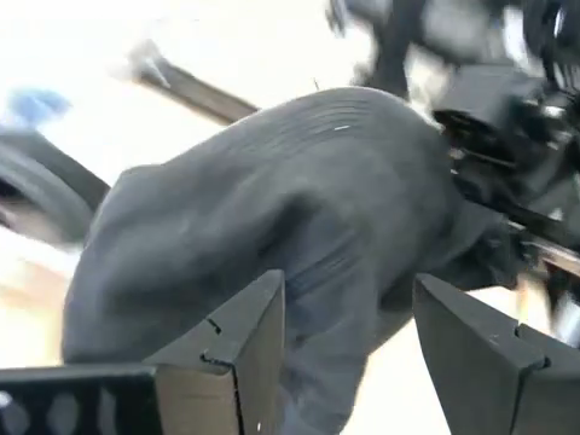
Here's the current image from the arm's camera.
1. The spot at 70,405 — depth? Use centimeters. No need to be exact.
4 cm
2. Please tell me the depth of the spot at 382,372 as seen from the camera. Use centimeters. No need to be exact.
48 cm
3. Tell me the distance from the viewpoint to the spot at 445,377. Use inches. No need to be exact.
3 in
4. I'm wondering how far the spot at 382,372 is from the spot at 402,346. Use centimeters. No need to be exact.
5 cm
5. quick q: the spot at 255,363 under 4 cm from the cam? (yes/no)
no
